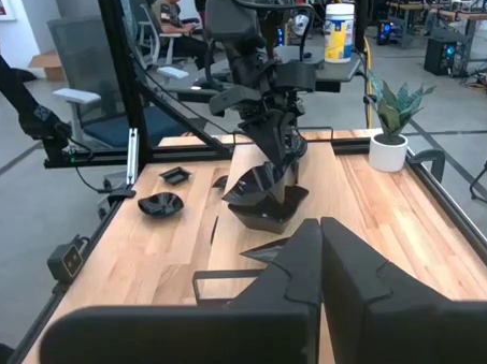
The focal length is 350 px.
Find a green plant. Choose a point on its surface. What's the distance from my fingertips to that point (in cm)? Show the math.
Where the fingertips would meet: at (321, 233), depth: about 10.9 cm
Green plant: at (396, 107), depth: about 82.5 cm
Ahead = object depth - fingertip depth = 82.5 - 10.9 = 71.6 cm
Right of the fingertips: about 24.7 cm
Down from the fingertips: about -17.5 cm
Distance = sqrt(ahead^2 + right^2 + down^2) = sqrt(71.6^2 + 24.7^2 + (-17.5)^2) = 77.7 cm
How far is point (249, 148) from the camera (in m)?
0.697
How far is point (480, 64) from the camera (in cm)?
482.9
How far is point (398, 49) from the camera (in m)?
6.082
